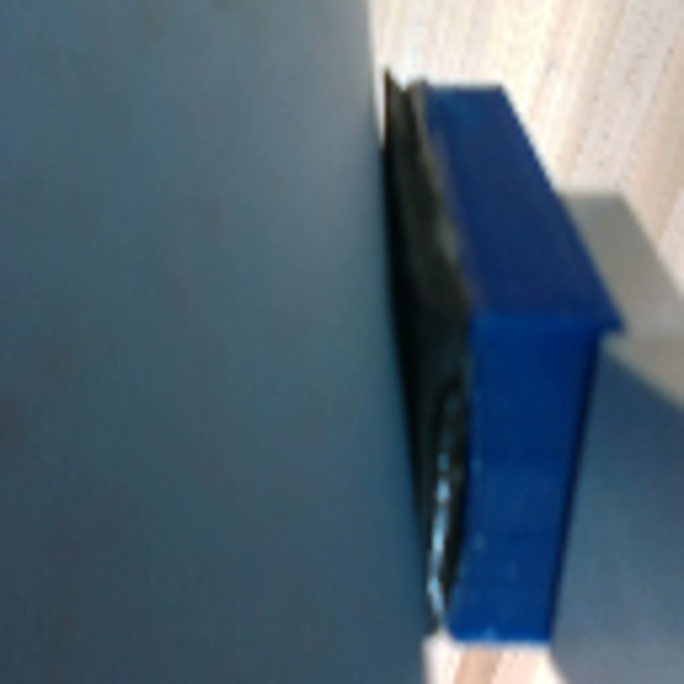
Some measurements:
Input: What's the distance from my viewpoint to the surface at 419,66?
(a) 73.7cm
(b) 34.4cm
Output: (b)
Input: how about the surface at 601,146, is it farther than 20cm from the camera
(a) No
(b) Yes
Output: (b)
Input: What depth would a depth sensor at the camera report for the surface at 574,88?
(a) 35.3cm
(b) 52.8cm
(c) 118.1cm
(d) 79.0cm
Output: (a)
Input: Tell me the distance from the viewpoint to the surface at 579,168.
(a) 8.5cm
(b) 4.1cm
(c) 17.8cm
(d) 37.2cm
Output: (d)
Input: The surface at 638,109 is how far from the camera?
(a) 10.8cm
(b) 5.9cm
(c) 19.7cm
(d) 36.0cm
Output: (d)
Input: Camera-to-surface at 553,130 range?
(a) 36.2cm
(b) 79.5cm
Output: (a)
